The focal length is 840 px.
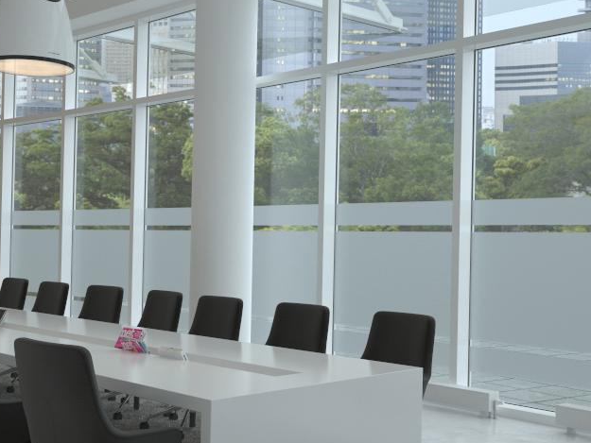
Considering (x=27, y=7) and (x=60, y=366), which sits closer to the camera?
(x=60, y=366)

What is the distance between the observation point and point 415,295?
25.8ft

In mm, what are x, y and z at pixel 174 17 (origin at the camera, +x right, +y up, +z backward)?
(-1513, 2549, -10439)

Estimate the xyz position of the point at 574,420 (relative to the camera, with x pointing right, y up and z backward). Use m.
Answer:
(2.06, -1.48, -6.32)

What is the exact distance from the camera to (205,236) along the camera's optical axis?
857 centimetres

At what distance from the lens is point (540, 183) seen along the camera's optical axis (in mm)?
7007

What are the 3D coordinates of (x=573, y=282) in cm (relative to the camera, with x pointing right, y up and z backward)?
(219, -49, -677)

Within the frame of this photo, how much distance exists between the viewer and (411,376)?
4.39 metres

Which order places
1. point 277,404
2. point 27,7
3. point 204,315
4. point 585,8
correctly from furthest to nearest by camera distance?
point 27,7 → point 585,8 → point 204,315 → point 277,404

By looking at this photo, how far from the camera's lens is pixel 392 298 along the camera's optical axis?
803 centimetres

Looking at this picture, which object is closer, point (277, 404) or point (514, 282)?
point (277, 404)

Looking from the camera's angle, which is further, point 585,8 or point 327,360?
point 585,8

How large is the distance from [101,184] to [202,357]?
7099mm

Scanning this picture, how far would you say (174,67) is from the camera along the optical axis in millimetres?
10405

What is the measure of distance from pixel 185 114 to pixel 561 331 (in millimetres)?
5326

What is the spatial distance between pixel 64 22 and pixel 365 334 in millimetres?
4267

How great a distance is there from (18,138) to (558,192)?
8660 millimetres

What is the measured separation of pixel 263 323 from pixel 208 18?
332cm

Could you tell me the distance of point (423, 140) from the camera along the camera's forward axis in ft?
25.8

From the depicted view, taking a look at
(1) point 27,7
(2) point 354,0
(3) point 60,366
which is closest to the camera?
(3) point 60,366

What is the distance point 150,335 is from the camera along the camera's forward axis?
18.3 feet

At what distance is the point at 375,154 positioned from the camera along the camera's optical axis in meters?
8.23

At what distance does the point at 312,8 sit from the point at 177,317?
155 inches
